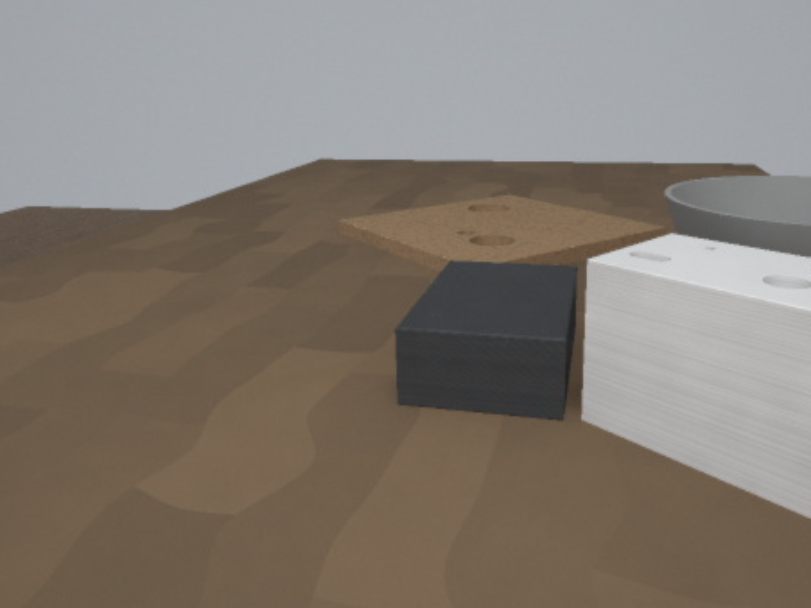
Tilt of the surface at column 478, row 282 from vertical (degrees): 90
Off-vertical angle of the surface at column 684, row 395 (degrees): 0
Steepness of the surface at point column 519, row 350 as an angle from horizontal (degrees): 90
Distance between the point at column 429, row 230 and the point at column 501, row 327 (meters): 0.29
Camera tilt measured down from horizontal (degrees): 19
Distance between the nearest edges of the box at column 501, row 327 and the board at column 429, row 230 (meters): 0.07
